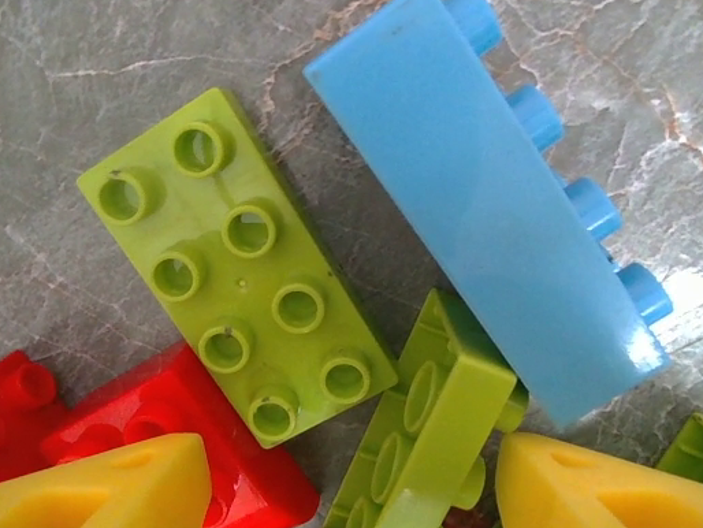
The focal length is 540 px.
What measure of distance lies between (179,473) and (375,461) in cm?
3.8

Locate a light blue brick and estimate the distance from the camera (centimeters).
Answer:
(486, 201), 7.1 centimeters

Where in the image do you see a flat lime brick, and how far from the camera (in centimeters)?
[240,263], 9.6 centimeters

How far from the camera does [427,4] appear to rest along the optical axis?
0.212 ft

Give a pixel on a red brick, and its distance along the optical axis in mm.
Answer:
(116, 428), 101 mm

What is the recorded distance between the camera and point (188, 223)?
9.5 cm

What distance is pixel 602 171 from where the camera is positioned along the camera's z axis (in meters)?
0.10

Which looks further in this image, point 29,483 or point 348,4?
point 348,4

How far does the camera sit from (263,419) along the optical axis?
10.2 cm

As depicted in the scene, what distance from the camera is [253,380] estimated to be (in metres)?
0.10

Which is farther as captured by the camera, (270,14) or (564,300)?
(270,14)

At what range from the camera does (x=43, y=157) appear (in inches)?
4.06

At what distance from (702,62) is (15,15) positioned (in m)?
0.12

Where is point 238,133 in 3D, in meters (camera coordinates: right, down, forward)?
(-0.019, -0.022, 0.091)

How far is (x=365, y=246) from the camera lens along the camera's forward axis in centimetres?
10.6

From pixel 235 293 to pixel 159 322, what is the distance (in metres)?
0.03

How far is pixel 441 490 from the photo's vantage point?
85 millimetres

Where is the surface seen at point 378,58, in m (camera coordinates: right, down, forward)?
(0.003, -0.026, 0.067)

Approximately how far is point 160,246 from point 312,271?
2.8 centimetres

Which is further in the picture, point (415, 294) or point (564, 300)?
point (415, 294)
